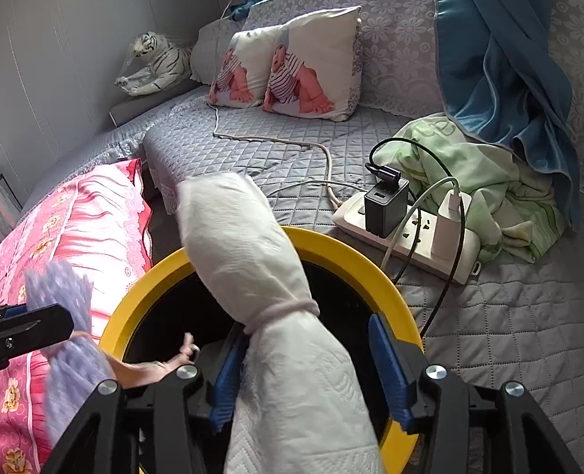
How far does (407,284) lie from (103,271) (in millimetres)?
391

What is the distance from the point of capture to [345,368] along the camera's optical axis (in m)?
0.08

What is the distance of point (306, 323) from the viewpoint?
0.09 meters

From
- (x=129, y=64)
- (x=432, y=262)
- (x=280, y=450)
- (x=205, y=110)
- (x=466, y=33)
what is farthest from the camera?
(x=129, y=64)

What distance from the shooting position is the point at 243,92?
3.249ft

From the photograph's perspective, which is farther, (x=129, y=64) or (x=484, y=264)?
(x=129, y=64)

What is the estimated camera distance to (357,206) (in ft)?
1.25

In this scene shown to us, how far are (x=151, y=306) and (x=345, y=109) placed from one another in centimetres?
70.5

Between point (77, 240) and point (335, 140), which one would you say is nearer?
point (77, 240)

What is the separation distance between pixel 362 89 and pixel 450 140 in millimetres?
505

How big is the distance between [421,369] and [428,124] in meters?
0.48

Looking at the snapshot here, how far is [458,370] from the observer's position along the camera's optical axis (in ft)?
0.68

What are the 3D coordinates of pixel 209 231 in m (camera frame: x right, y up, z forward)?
(-0.032, 0.002, 0.106)

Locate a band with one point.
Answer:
(276,314)

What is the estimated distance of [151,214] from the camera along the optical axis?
22.43 inches

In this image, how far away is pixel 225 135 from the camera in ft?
2.54

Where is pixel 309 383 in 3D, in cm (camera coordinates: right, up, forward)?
(0.5, -4.4, 7.7)

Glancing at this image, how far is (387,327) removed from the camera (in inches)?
4.05
